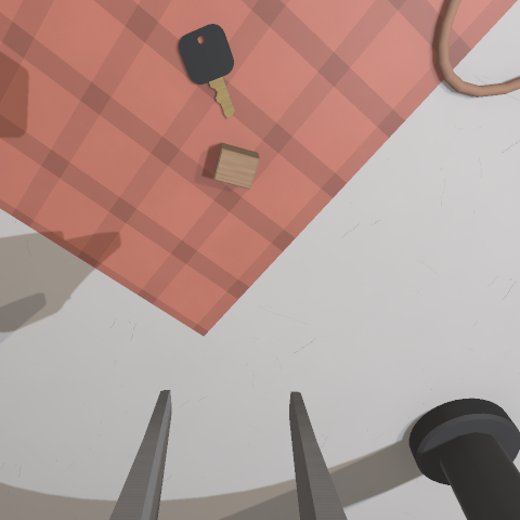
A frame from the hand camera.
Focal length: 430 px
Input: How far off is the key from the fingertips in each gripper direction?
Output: 1.4cm to the left / 7.2cm up / 18.9cm forward
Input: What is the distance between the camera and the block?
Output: roughly 26.3cm
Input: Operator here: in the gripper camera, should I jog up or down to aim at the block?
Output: up
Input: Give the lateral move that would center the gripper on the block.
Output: 0.2cm to the right
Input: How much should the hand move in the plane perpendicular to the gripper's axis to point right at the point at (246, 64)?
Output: 0.8cm to the right / 7.0cm up
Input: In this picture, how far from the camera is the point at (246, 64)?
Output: roughly 25.5cm
